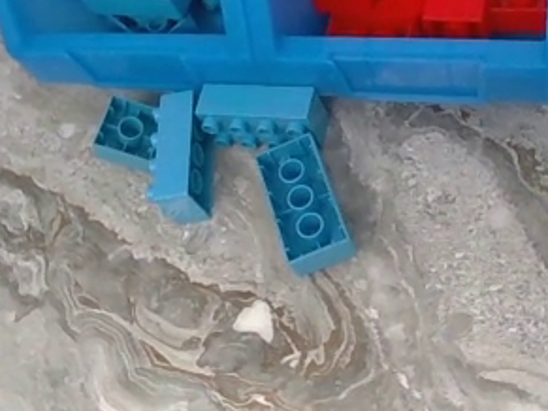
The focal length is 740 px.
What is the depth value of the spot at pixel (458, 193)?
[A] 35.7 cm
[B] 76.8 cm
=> A
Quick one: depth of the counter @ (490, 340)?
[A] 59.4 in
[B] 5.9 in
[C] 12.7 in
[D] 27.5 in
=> C
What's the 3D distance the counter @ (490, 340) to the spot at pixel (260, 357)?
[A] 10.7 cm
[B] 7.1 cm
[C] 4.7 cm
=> A
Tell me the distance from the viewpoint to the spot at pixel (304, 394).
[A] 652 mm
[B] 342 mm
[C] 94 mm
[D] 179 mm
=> B
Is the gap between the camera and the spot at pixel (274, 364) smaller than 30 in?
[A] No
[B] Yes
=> B
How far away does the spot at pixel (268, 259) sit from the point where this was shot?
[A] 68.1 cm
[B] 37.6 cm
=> B
